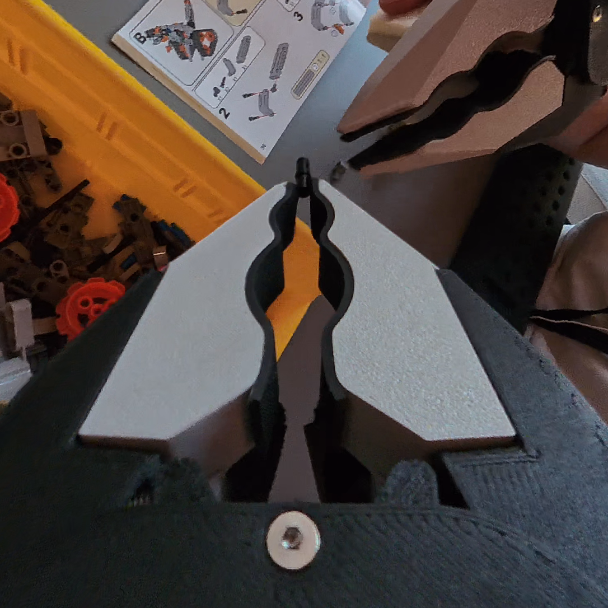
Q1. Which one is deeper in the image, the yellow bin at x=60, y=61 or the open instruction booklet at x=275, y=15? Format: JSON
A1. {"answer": "open instruction booklet"}

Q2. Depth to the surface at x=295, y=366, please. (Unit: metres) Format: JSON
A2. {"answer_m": 0.333}

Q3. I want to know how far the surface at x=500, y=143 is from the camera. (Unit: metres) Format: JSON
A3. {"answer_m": 0.170}

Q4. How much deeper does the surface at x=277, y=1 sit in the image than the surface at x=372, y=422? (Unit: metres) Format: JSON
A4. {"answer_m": 0.232}

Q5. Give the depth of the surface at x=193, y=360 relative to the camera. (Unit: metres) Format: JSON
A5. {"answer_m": 0.079}

